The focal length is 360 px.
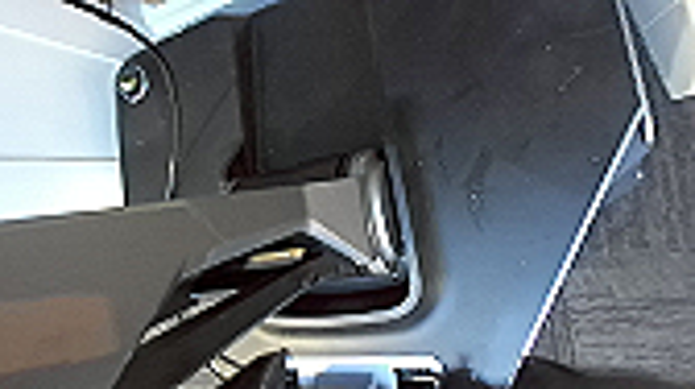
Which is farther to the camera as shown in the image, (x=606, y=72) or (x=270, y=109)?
(x=270, y=109)

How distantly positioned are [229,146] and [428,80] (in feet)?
0.87

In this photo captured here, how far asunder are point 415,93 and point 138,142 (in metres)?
0.41

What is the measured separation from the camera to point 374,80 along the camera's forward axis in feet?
1.45

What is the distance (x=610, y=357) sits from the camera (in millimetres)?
606

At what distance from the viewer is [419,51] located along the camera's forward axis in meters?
0.40

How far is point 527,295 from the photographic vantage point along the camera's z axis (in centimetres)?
35.1

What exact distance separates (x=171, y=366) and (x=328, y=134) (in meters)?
0.35

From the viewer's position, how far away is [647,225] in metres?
0.57

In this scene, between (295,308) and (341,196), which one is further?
(295,308)

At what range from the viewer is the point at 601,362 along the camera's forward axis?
611 mm

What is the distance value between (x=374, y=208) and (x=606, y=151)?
0.729ft

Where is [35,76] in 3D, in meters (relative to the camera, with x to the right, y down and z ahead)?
(-0.467, -0.187, 0.553)

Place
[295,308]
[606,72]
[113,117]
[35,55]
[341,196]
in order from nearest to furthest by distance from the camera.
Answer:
[341,196] < [606,72] < [295,308] < [35,55] < [113,117]

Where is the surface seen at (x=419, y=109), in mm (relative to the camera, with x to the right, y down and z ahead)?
(89, -96, 393)

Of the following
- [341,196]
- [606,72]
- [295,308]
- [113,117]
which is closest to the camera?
[341,196]

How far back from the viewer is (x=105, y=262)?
0.374 feet

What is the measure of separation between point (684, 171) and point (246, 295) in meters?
0.69

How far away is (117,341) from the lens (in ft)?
0.37

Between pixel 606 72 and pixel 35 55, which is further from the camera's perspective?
pixel 35 55

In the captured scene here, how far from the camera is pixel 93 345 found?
0.346ft

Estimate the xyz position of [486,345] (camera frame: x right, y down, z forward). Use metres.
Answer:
(0.149, 0.149, 0.362)

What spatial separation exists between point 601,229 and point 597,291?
10.6 centimetres
